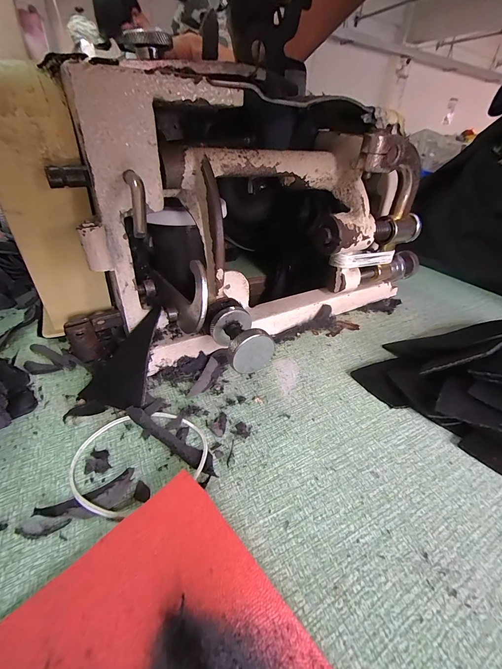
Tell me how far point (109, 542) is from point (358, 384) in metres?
0.146

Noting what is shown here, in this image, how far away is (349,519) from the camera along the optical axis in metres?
0.116

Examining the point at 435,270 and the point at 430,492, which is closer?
the point at 430,492

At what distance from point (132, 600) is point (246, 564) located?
3.7 centimetres

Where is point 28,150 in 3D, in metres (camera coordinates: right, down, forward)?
(-0.099, -0.082, 0.129)

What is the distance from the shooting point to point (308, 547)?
4.23 inches

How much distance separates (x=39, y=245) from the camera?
0.159 m

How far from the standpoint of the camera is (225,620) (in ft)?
0.272

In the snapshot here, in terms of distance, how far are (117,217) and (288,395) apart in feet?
0.433

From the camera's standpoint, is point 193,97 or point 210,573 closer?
point 210,573

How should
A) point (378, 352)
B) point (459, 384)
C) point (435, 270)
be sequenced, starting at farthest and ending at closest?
1. point (435, 270)
2. point (378, 352)
3. point (459, 384)

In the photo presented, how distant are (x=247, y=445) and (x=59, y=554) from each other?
0.081 metres

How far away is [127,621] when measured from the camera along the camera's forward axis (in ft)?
0.285

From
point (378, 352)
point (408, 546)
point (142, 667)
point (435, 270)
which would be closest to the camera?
point (142, 667)

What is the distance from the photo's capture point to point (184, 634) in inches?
3.22

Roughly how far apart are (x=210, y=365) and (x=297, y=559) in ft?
0.354

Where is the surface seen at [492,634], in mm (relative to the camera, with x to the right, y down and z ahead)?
(75, 93, 90)

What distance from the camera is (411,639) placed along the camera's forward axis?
8.8 cm

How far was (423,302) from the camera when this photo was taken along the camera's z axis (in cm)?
27.5

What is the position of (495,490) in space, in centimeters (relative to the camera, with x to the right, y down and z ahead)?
(10.7, 6.8, 12.8)

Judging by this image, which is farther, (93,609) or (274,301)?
(274,301)

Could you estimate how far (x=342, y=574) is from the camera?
0.331 feet

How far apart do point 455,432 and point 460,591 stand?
0.073m
